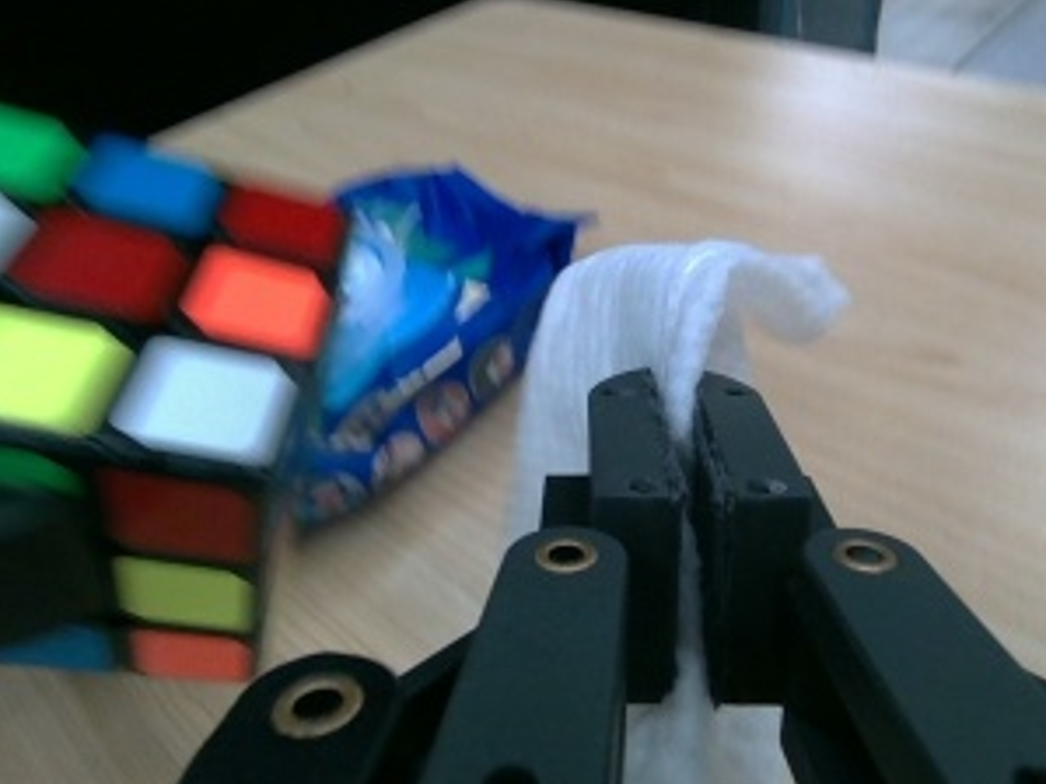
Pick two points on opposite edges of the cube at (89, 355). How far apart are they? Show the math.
Actual span ~ 7.4 cm
Opposite edges: (58, 665), (112, 136)
Apparent span = sqrt((112 - 58)**2 + (665 - 136)**2) = 532 px
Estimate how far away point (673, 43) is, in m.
0.517
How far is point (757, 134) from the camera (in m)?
0.411
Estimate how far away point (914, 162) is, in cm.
37.4
